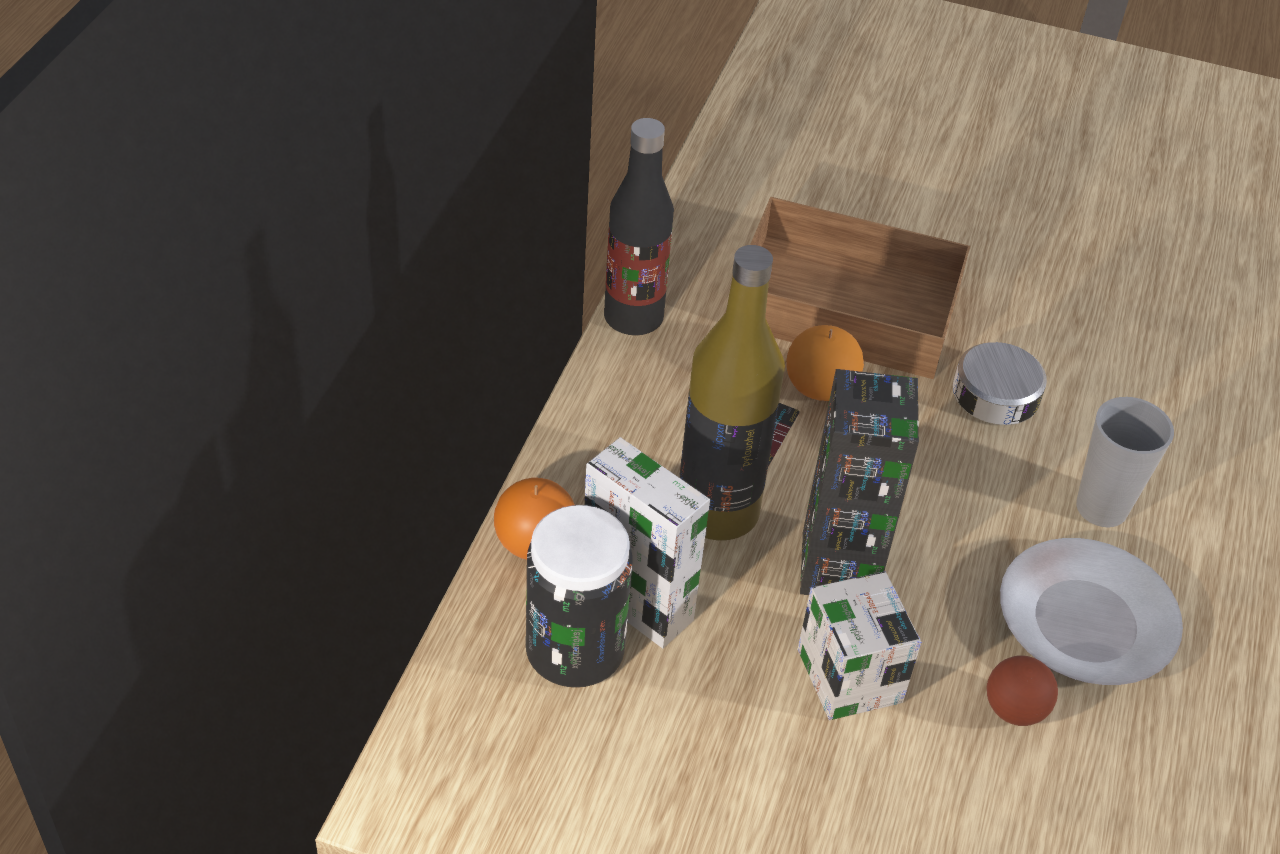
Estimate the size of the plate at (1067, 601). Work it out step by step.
True size ≈ 15.4 cm
Opposite edges: (1004, 576), (1178, 646)
Apparent size = √((1178 − 1004)² + (646 − 576)²) = 188 px
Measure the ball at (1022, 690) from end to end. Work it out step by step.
True size ≈ 5.5 cm
Opposite edges: (997, 665), (1047, 715)
Apparent size = √((1047 − 997)² + (715 − 665)²) = 71 px
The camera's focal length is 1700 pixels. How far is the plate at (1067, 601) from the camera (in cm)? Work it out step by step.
Distance = focal length × true size ÷ apparent size = 1700 × 15.4 ÷ 188 = 139.3 cm
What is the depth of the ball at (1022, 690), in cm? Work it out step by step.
Distance = focal length × true size ÷ apparent size = 1700 × 5.5 ÷ 71 = 131.7 cm
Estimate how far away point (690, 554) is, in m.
1.363
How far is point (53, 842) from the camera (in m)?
1.441
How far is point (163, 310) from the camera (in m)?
1.347
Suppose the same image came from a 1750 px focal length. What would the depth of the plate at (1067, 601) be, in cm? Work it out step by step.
Distance = focal length × true size ÷ apparent size = 1750 × 15.4 ÷ 188 = 143.4 cm
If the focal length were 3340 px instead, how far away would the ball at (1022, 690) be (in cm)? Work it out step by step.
Distance = focal length × true size ÷ apparent size = 3340 × 5.5 ÷ 71 = 258.7 cm
